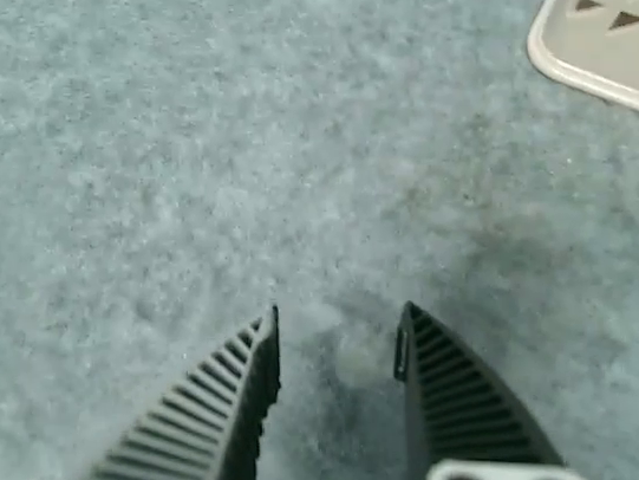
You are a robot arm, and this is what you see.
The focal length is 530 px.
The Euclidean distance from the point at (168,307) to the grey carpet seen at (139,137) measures 2.8 in.
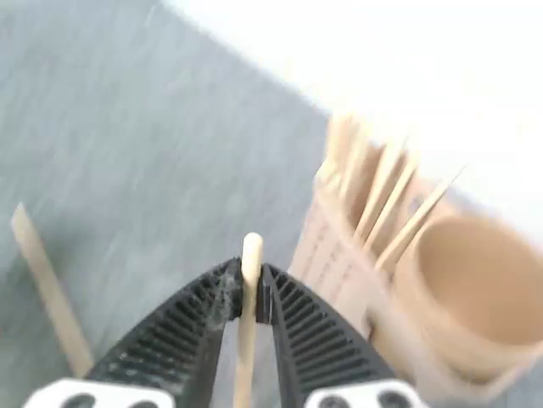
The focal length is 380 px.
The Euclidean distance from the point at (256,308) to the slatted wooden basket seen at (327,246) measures 6.0 in.
